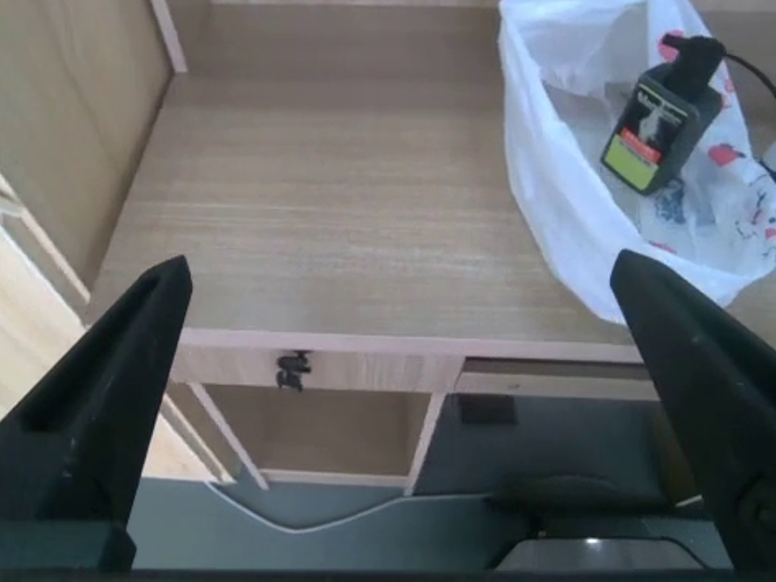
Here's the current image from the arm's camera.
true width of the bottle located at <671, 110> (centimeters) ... 6.2
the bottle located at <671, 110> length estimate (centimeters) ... 12.8
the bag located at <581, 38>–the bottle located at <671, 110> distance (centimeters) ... 13.1
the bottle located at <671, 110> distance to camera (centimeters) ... 42.2
